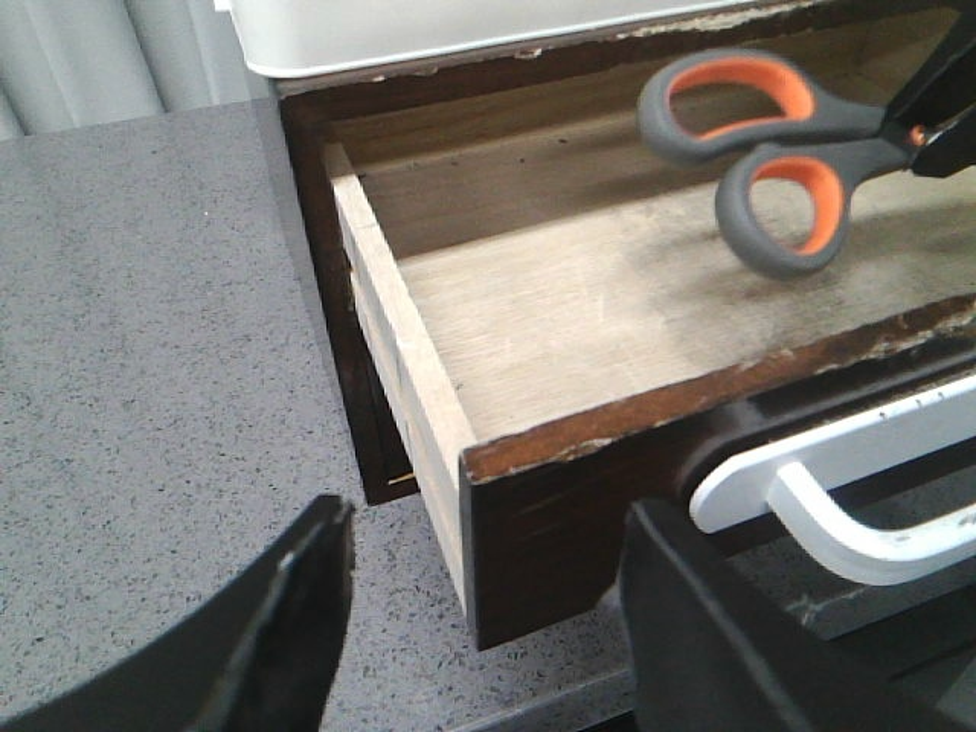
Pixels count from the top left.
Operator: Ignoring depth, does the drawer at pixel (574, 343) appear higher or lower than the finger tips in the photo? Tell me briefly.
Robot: The drawer at pixel (574, 343) is higher in the photo.
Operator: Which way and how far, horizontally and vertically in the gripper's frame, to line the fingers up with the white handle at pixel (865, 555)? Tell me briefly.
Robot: Go 8.3 cm to the right and 3.2 cm down.
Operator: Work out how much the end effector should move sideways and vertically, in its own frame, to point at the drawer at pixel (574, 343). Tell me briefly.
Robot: It's 3.5 cm to the right and 2.9 cm down.
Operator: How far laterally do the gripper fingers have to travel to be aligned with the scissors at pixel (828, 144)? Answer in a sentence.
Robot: For the fingers to line up with the scissors at pixel (828, 144), the hand should shift 12.0 cm to the right.
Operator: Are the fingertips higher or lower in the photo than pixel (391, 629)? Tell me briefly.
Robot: In the photo, the fingertips appear higher than pixel (391, 629).
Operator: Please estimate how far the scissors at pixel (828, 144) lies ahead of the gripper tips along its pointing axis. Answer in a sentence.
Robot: Along the tool axis, the scissors at pixel (828, 144) sits beyond the tool tip by 17.0 cm.
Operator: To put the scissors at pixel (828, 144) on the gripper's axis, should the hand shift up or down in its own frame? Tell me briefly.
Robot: The gripper should go up.
